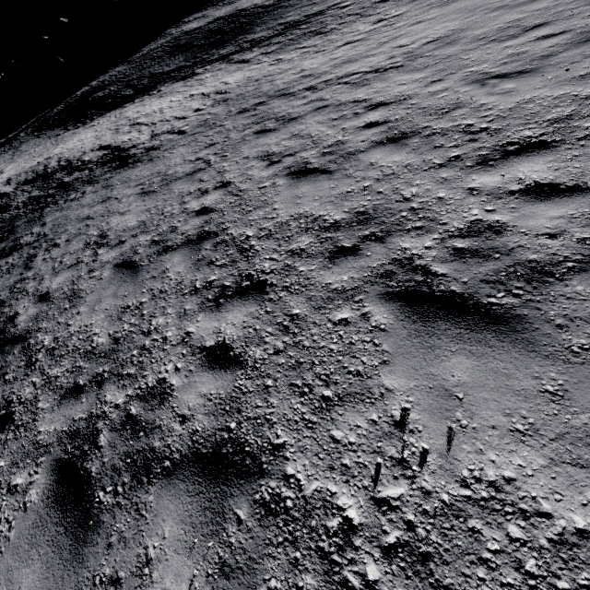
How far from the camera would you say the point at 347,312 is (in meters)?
3.18

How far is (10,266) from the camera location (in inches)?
373

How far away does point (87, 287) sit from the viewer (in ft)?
20.0

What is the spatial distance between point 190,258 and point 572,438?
16.9ft

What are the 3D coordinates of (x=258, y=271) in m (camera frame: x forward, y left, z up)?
(4.26, 0.53, 0.34)

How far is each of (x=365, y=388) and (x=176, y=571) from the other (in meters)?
1.98

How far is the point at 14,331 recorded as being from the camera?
20.2 feet

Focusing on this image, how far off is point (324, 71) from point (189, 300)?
39.9ft

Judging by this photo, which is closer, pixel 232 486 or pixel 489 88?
pixel 232 486

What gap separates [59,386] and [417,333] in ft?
15.9

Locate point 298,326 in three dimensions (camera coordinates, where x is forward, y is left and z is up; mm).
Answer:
(3305, -36, -356)

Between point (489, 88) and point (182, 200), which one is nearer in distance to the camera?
point (489, 88)

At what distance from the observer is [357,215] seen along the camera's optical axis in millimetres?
4285

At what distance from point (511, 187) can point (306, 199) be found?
9.51 feet

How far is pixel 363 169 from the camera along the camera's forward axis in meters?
5.14

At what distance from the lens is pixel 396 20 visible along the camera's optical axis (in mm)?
14070

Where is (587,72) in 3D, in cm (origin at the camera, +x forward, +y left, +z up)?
(469, -465, 354)

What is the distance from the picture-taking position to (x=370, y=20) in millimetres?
16672

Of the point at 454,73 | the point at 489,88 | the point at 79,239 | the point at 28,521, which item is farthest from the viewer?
the point at 79,239

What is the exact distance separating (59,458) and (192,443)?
1.81 meters

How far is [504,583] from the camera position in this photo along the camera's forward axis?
1591mm

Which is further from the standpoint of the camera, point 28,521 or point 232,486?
point 28,521

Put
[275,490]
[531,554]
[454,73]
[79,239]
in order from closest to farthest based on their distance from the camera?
[531,554]
[275,490]
[454,73]
[79,239]
